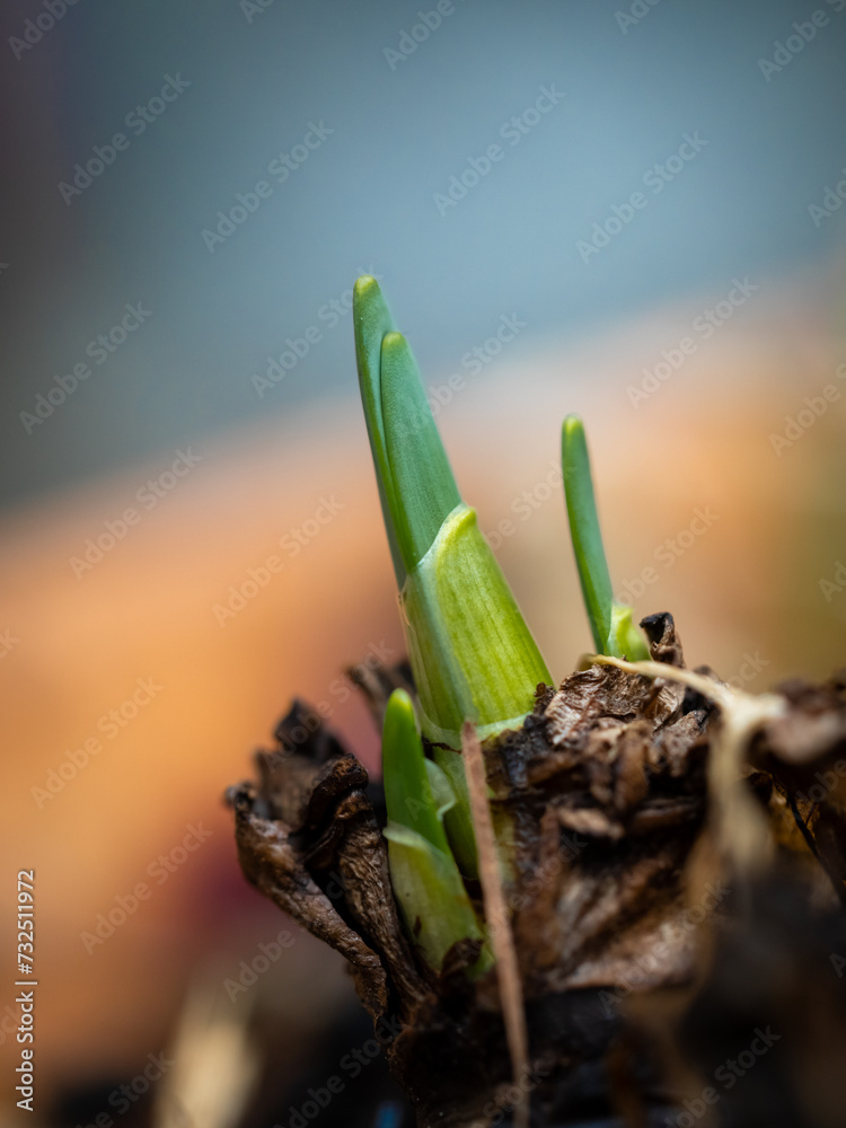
[INFO] the young green leaf at <439, 552> width, estimated (inches): 0.3
[INFO] length of the young green leaf at <439, 552> (inches): 1.7
[INFO] true length of the narcissus sprout at <455, 631> (inches): 2.1
